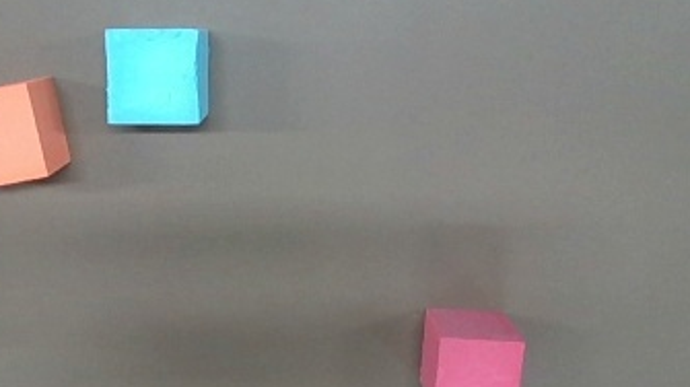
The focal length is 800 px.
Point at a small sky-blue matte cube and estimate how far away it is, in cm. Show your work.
Location: (157, 68)
Endpoints: (108, 77), (207, 77)
Apparent span = 207 - 108 = 99 px
Physical span ~ 6.2 cm
Depth = focal length * physical span / apparent span = 800 * 6.2 / 99 = 50.1 cm
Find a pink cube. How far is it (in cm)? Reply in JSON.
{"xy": [474, 350], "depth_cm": 54.4}
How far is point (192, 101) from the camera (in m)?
0.505
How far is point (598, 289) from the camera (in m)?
0.594
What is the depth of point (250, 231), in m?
0.589
